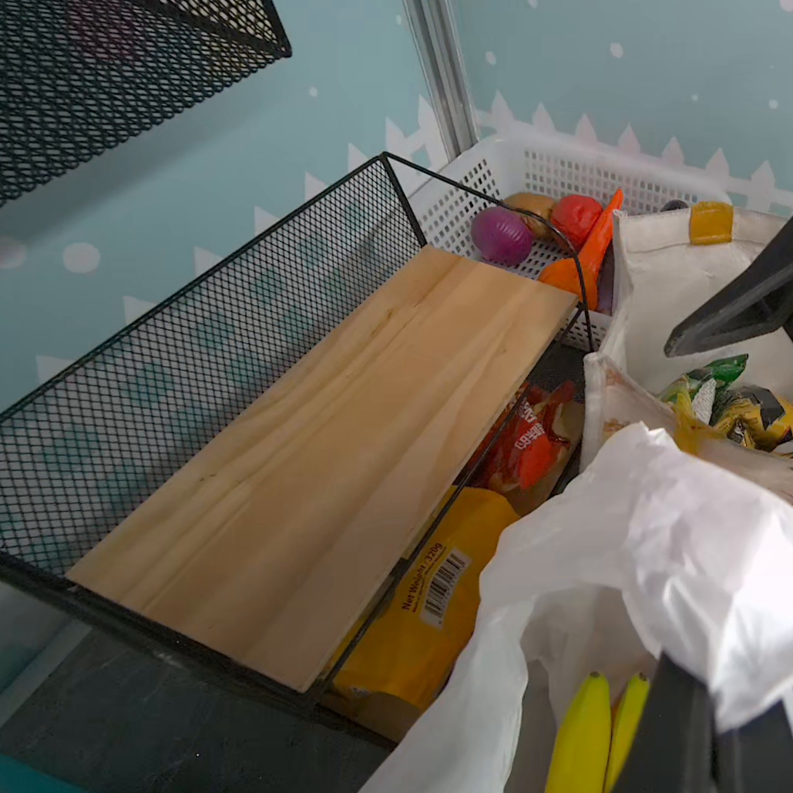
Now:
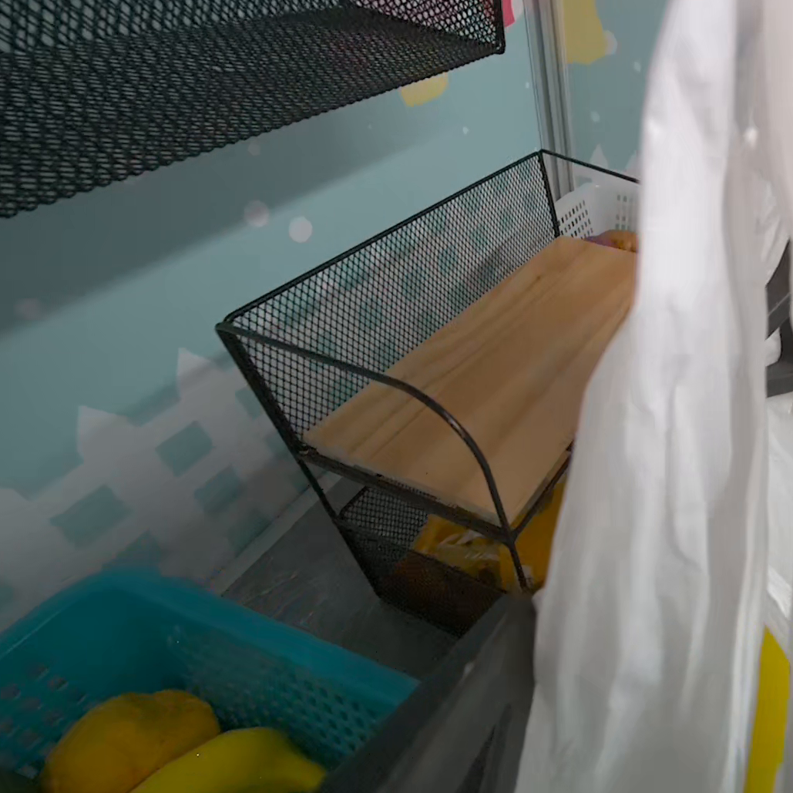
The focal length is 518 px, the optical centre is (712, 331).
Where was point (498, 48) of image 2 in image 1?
[283, 51]
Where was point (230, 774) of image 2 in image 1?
out of view
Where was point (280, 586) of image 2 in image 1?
[119, 659]
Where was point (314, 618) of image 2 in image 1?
[156, 696]
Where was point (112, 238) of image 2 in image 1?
out of view
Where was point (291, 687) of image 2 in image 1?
out of view
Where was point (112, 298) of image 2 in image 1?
out of view
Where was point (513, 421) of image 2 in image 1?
[327, 541]
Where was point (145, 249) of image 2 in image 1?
out of view
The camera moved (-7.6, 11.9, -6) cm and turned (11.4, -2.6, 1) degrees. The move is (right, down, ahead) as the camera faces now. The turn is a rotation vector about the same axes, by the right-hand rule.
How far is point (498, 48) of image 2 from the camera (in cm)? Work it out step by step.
Match in image 1: (283, 51)
Lens distortion: small, but non-square pixels can throw off triangulation
Depth by eye: about 40.3 cm
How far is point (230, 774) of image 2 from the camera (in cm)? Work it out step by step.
Match in image 1: out of view, so can't triangulate
Depth by eye: about 27.8 cm
